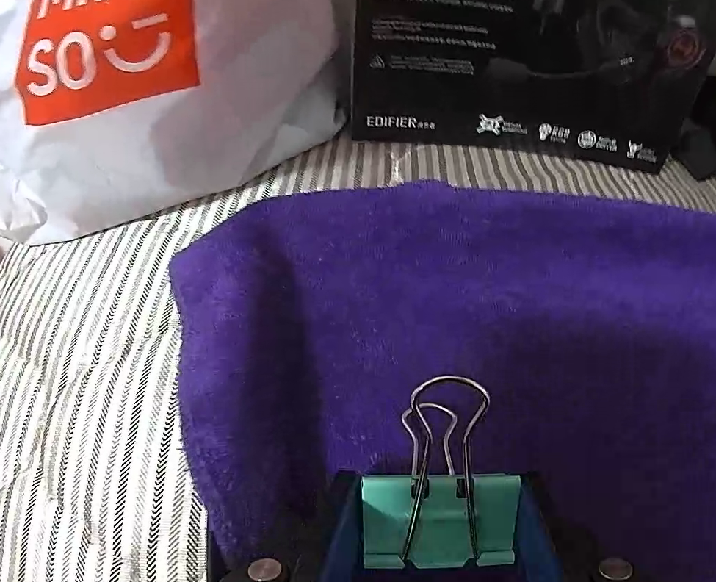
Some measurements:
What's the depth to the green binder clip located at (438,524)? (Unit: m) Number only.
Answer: 0.101
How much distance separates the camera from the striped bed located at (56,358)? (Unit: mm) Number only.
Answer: 176
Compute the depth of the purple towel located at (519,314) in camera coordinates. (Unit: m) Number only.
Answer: 0.170
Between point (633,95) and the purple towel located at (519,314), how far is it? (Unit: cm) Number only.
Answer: 17.0
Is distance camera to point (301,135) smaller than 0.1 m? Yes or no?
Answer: no
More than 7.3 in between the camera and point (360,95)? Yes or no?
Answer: yes
